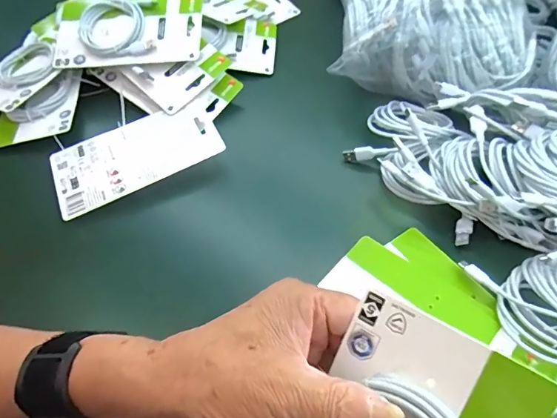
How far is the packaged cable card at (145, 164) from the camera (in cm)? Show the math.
Edges: (55, 190), (213, 123)
True size ≈ 19.3 cm
Apparent size = √((213 - 55)² + (190 - 123)²) = 172 px
Focal length ≈ 420 px
Distance from the camera = focal length · true size / apparent size = 420 · 19.3 / 172 = 47.1 cm
